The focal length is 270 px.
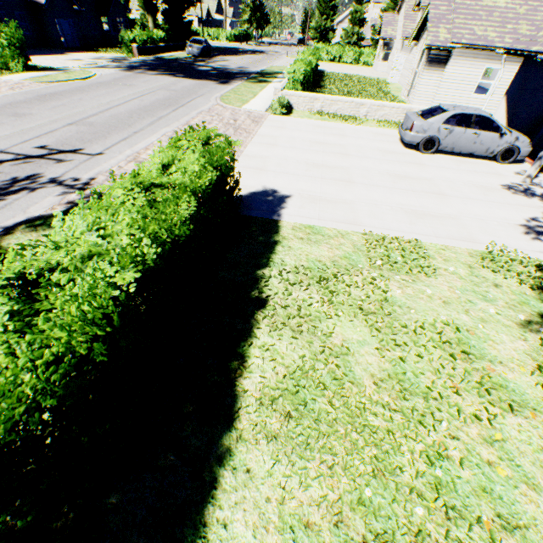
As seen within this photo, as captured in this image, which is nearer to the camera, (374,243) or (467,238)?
(374,243)

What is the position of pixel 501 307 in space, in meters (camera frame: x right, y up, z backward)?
(4.20, -0.66, -4.95)

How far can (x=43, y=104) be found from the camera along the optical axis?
40.4ft

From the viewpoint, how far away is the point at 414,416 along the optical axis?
134 inches

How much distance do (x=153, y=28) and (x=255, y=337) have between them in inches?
1628

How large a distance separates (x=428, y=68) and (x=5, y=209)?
22.9 meters

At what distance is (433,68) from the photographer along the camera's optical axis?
17469 millimetres

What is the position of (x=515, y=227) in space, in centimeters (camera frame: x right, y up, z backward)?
(642, 115, -714)

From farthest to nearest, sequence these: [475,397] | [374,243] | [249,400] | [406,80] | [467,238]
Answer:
[406,80], [467,238], [374,243], [475,397], [249,400]

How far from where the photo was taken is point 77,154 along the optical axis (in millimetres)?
8477

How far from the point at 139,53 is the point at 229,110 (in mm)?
21489

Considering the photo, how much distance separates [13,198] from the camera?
639cm

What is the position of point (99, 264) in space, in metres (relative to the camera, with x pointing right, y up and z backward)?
(-1.59, 0.07, -2.51)

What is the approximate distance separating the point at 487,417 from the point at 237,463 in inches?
124

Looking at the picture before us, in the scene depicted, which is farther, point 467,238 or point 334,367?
point 467,238

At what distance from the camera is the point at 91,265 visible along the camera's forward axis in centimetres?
250

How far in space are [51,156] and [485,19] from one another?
23853 millimetres

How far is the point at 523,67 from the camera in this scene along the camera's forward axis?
11320mm

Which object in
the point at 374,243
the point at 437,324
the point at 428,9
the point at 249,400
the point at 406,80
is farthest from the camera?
the point at 406,80

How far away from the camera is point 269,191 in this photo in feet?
25.1

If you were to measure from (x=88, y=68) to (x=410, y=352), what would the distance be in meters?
27.5

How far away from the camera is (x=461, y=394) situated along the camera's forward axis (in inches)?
145

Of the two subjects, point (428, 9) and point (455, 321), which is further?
point (428, 9)
